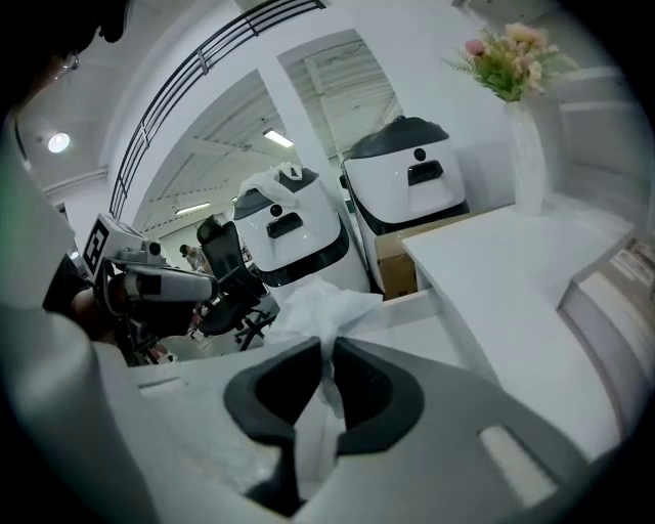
**What's the depth to the paper at x=325, y=306? Measure in cm. A rough figure will do.**
The camera is separated from the paper at x=325, y=306 by 11 centimetres.

**What depth would a depth sensor at the camera report for the spot at x=426, y=257? Measure in cm. A rough figure will do.**
The spot at x=426, y=257 is at a depth of 22 centimetres.

**Tell me: the spot at x=437, y=344 or the spot at x=225, y=271, which is nearer the camera?**
The nearer to the camera, of the spot at x=437, y=344 and the spot at x=225, y=271, is the spot at x=437, y=344.

**How far is the drawer wall at x=415, y=306 from where the picture was taken? Measure in cm. A rough figure will do.**
The depth of the drawer wall at x=415, y=306 is 32 centimetres.

**I'm trying to figure out if the spot at x=306, y=352 or the spot at x=373, y=238 is closer to the camera. Which?**
Of the spot at x=306, y=352 and the spot at x=373, y=238, the shallower in depth is the spot at x=306, y=352.

**What is the distance between the camera and the spot at x=386, y=197? Measure in cm. A rough figure will do.**
Relative to the camera, the spot at x=386, y=197 sits at a depth of 61 centimetres.

**How far off is the spot at x=225, y=271 from the paper at x=325, y=306? Measure in cm. A rough figure will do.**
The distance of the paper at x=325, y=306 from the spot at x=225, y=271 is about 144 centimetres.

**The spot at x=346, y=281 — depth? Measure in cm. A rough figure will do.**
The spot at x=346, y=281 lies at roughly 86 centimetres from the camera.

